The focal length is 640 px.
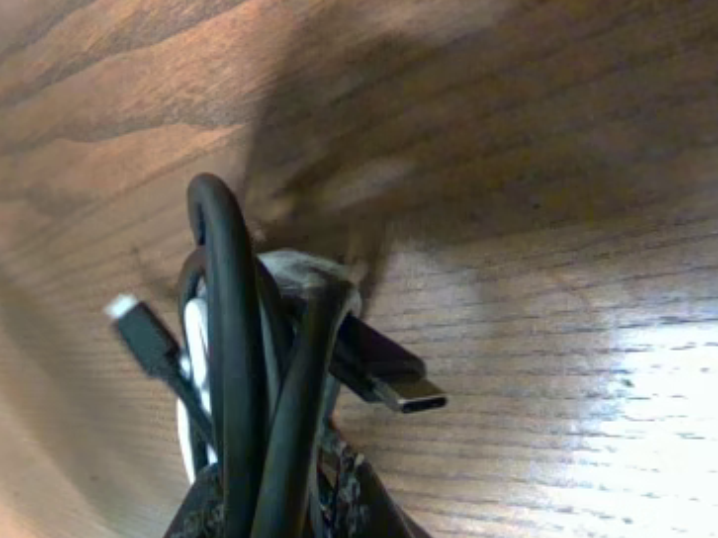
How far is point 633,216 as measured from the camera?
9.4 cm

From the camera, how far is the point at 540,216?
102 mm

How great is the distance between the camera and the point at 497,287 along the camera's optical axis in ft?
0.366

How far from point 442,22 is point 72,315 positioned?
0.564ft

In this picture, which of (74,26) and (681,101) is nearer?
(681,101)

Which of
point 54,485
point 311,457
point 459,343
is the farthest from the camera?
point 54,485

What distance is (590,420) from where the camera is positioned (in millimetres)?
112

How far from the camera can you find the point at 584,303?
0.340ft

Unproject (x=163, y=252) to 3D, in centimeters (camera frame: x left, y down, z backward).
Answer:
(5.2, -0.4, -16.5)

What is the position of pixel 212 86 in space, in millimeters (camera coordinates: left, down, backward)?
(30, -37, -129)

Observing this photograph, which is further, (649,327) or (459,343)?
(459,343)

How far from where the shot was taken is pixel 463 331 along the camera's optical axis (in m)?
0.120

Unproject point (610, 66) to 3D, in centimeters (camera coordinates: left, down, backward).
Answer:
(-3.2, -2.6, -8.8)

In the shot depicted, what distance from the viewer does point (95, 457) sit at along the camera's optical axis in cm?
26.3

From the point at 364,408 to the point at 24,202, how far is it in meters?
0.135

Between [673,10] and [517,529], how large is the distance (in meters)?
0.098

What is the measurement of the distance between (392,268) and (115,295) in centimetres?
10.6

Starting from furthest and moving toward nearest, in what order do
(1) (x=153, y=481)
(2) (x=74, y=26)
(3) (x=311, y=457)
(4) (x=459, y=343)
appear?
(1) (x=153, y=481) → (2) (x=74, y=26) → (4) (x=459, y=343) → (3) (x=311, y=457)

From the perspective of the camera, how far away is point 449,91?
0.101 meters

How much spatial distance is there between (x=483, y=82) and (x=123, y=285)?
0.129 metres

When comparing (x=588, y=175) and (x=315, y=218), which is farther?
(x=315, y=218)

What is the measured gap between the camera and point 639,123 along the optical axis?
8.9cm

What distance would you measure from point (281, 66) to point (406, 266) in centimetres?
4.3
